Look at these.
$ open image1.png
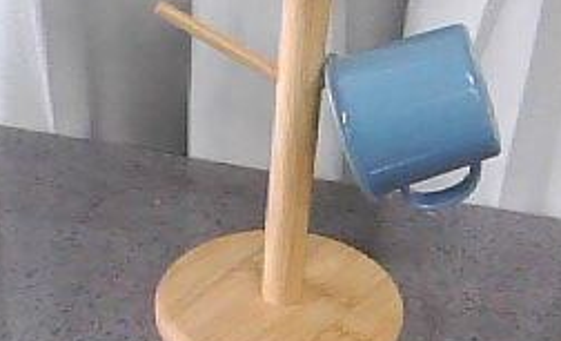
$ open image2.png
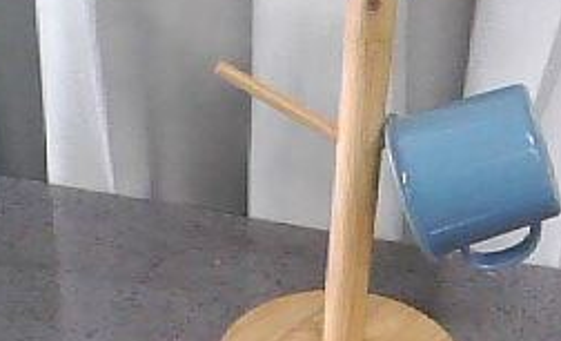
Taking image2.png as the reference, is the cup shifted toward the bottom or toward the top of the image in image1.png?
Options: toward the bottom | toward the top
toward the top
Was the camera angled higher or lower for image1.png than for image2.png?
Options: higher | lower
lower
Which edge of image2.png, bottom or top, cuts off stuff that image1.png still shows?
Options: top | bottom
bottom
